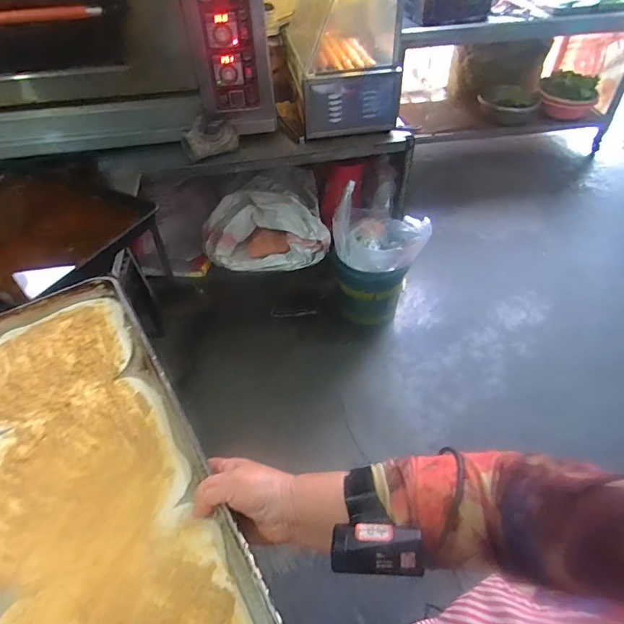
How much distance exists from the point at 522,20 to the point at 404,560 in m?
2.55

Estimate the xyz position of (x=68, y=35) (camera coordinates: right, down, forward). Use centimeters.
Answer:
(-75.4, -86.0, 129.6)

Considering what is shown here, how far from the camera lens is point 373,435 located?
156.4 centimetres

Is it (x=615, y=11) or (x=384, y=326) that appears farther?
(x=615, y=11)

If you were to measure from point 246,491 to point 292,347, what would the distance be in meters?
1.41

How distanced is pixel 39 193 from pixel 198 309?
73.0 cm

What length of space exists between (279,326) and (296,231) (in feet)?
1.36

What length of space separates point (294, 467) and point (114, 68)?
1.55 metres

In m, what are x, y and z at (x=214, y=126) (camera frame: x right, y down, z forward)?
(-0.351, -0.672, 1.508)

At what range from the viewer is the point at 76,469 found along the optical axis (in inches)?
17.05

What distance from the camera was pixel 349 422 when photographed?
1.58 metres

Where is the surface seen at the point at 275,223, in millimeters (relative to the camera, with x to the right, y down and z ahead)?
(-159, -385, 1818)

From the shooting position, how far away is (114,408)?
0.48m

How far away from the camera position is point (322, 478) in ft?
1.26

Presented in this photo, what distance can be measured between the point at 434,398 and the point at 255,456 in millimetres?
753

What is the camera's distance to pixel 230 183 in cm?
189.2

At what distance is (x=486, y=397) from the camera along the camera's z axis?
5.639 ft

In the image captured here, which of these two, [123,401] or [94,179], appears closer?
[123,401]

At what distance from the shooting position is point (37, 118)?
4.759 ft

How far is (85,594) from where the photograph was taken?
35.1 cm

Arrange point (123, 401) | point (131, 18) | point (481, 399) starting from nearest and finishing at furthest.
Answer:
point (123, 401) < point (131, 18) < point (481, 399)

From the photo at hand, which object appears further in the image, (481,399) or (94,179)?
(481,399)

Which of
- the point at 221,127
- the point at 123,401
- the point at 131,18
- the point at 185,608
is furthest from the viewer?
the point at 221,127
